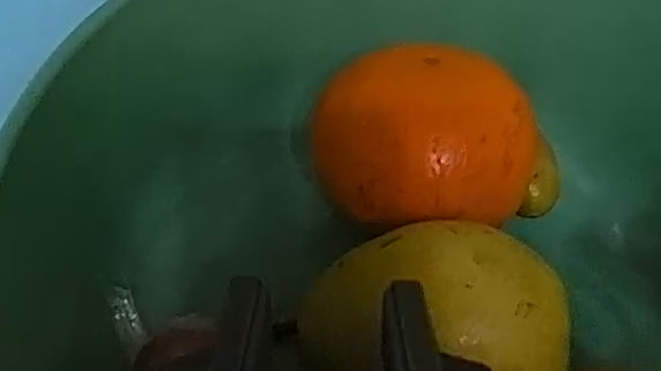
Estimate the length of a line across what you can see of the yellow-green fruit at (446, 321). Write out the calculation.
Physical size: about 6.3 cm
Endpoints: (299, 329), (567, 315)
Size in the image = sqrt((567 - 299)^2 + (329 - 315)^2) = 268 px
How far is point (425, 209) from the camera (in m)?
0.180
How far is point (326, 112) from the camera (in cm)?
19.2
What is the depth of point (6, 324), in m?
0.119
